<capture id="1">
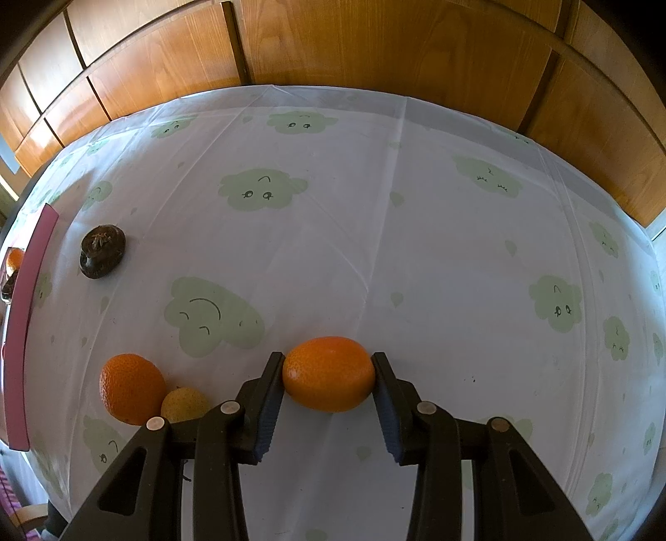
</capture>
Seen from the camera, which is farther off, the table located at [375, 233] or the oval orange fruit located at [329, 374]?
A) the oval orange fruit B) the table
B)
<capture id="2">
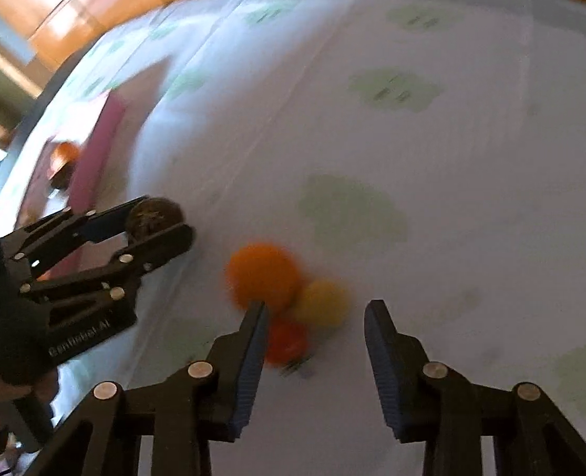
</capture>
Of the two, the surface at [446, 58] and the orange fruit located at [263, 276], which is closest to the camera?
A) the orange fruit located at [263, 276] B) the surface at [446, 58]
A)
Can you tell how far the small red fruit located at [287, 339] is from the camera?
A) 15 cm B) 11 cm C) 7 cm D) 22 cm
A)
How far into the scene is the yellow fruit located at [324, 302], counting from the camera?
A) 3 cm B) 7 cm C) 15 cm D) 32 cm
C)
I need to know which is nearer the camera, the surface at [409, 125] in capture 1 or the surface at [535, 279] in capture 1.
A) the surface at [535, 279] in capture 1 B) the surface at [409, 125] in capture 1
A)
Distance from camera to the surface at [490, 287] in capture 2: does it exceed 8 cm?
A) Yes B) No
A)
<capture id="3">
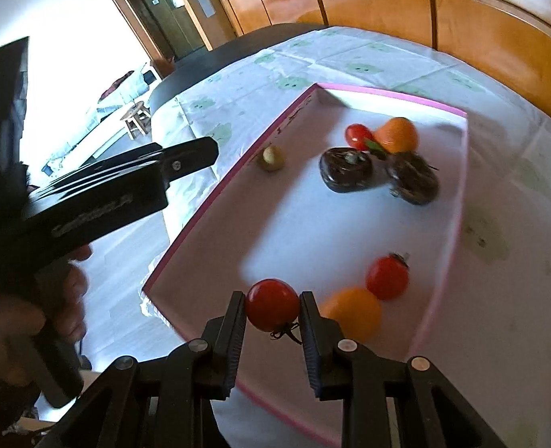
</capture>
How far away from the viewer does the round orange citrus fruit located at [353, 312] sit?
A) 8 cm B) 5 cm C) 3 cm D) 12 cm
D)
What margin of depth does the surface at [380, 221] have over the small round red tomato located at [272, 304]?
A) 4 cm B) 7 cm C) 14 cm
B)
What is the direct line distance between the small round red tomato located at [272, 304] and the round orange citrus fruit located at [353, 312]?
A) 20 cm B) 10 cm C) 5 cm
C)
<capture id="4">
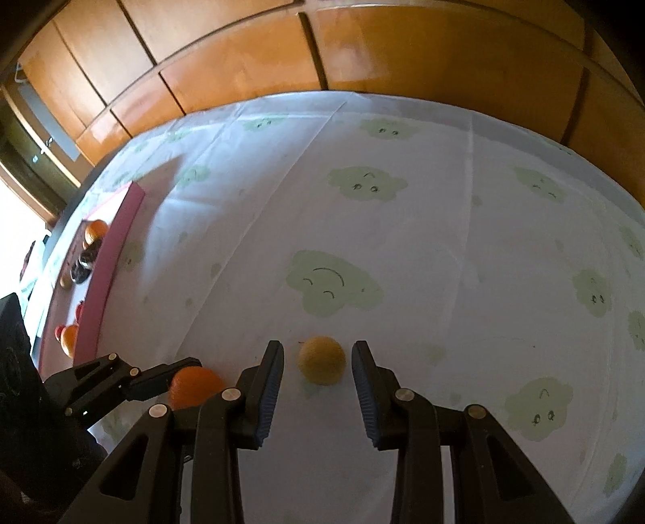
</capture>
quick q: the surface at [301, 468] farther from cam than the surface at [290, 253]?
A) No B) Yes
A)
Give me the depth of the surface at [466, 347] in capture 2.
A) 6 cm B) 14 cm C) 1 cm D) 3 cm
B)
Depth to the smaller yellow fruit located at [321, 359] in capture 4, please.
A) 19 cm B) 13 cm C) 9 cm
B)
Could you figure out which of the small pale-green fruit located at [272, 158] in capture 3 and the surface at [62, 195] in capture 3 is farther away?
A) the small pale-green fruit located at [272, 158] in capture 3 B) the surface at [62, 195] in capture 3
A)
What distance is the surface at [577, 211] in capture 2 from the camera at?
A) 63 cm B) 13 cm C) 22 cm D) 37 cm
B)
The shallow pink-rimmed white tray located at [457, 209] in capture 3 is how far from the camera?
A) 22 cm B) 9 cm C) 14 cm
C)
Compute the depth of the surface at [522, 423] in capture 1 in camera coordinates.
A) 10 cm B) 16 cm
A)
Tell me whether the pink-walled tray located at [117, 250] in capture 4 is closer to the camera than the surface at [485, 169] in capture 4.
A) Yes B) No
B)
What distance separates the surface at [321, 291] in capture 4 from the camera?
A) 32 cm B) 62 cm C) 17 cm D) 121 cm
C)
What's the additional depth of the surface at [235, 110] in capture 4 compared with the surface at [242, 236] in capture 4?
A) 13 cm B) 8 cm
A)
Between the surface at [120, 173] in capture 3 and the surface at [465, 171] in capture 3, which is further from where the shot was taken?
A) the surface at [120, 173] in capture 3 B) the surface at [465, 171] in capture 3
B)
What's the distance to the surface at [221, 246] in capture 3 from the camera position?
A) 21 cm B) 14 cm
A)
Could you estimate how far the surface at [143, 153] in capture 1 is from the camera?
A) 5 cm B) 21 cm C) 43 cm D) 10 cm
B)
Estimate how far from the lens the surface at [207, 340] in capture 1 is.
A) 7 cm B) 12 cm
B)
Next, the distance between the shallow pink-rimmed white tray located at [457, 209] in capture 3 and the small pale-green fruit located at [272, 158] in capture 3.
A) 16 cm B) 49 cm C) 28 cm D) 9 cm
A)
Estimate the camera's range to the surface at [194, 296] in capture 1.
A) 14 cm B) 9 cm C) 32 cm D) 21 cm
A)
